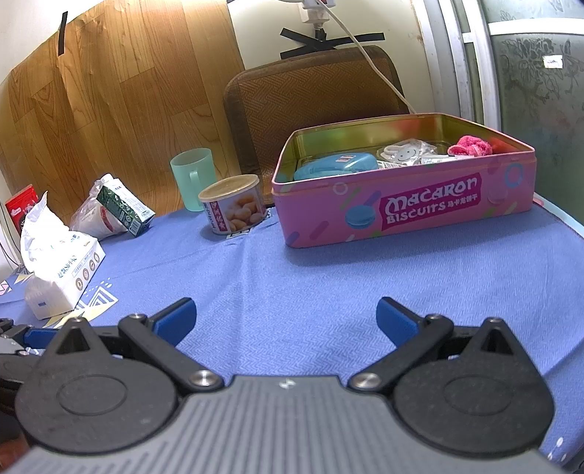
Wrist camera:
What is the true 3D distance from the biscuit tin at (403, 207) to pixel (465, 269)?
8.4 cm
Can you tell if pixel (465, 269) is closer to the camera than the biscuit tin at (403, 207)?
Yes
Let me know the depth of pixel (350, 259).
24.5 cm
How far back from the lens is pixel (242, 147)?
51.9 cm
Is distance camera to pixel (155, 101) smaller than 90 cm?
Yes
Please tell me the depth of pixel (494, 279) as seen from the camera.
17.4 cm
